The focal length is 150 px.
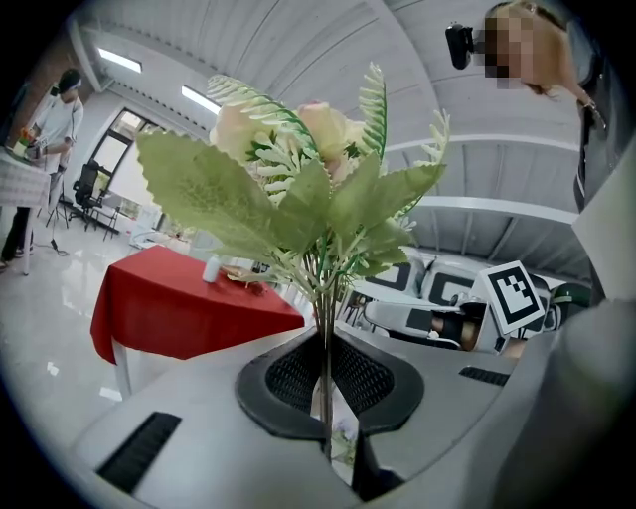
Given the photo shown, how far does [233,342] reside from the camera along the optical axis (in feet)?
1.618

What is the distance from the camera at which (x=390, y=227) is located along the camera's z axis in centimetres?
9.2

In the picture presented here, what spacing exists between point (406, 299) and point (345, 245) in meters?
0.685

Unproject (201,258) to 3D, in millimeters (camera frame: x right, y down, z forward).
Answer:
(-2431, 119, 2589)

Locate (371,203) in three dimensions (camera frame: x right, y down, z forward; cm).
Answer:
(3.0, -3.0, 8.4)

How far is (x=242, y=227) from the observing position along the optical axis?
0.083 m

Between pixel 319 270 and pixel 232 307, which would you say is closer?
pixel 319 270

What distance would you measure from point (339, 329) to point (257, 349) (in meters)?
0.054

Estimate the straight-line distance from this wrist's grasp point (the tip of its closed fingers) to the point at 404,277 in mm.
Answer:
692

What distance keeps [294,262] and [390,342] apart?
0.077 m

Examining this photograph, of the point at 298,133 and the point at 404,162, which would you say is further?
the point at 404,162

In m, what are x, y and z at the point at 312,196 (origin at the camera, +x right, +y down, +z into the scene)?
(-0.004, -0.032, 0.081)

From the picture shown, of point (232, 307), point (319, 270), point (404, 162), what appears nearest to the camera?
point (319, 270)

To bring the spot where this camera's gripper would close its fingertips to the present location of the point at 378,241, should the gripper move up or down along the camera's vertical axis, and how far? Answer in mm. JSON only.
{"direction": "up", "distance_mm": 61}

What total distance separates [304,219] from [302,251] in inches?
0.81

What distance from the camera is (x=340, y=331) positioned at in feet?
0.310

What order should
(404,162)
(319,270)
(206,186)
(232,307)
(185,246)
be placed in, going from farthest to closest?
(185,246) > (404,162) > (232,307) > (319,270) > (206,186)

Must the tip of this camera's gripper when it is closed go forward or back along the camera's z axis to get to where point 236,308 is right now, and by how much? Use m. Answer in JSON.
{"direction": "forward", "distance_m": 0.393}

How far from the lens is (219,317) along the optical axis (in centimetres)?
45.7

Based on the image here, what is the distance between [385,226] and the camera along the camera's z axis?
0.092 metres

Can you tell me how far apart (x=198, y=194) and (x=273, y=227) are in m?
0.049

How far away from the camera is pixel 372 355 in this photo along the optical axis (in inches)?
2.58

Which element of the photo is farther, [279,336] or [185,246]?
[185,246]

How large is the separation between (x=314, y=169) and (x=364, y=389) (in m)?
0.124

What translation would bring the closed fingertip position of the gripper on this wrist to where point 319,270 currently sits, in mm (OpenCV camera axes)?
(-9, -42, -11)

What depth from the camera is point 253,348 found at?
0.071 metres

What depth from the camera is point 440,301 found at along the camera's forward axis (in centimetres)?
53.7
